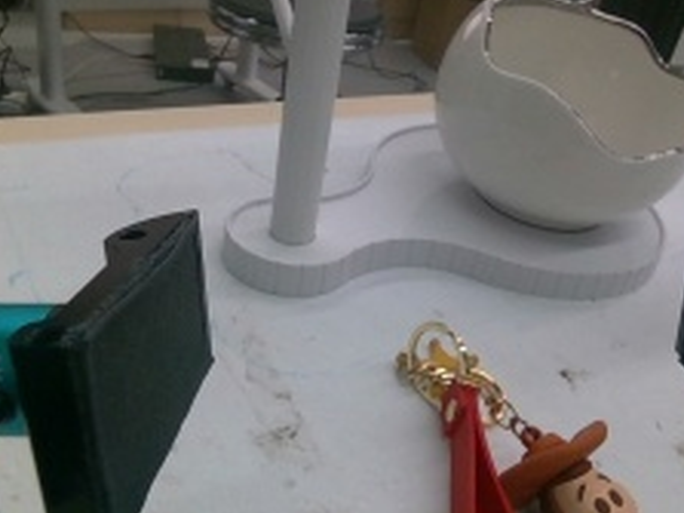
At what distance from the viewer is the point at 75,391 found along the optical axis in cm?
6.8

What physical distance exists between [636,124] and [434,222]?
0.132 metres

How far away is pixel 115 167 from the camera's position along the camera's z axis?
35.0 cm

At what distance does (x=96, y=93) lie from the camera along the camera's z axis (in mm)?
1955

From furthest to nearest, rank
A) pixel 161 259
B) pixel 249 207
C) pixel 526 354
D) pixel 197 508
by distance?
pixel 249 207, pixel 526 354, pixel 197 508, pixel 161 259

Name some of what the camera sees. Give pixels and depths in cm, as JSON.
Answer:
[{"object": "keychain", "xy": [565, 508], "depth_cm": 18.8}]

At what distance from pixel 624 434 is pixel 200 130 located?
0.286 meters

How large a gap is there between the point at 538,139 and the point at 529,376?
0.105m

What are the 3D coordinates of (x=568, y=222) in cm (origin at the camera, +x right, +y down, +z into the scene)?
(11.4, -1.7, 32.6)

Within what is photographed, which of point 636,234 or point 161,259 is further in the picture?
point 636,234

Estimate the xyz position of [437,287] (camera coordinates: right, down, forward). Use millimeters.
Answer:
(45, 14, 307)

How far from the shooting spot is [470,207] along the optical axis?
34.9cm

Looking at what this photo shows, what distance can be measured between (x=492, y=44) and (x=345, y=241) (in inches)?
5.58

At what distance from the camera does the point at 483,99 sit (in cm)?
30.3

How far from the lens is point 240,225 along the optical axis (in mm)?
298

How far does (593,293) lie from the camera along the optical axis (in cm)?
31.8

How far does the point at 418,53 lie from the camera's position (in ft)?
8.878

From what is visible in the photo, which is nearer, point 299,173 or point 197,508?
point 197,508
